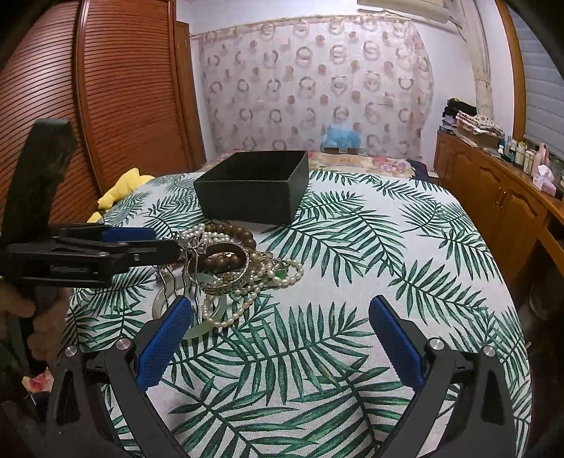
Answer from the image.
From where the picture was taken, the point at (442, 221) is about 23.8 cm away.
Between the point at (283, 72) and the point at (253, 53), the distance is 38.7 cm.
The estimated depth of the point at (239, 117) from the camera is 200.4 cm.
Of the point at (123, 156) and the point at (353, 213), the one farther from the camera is the point at (123, 156).
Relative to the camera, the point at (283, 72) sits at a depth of 163.0 cm.
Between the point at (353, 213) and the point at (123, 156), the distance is 111.8 cm.
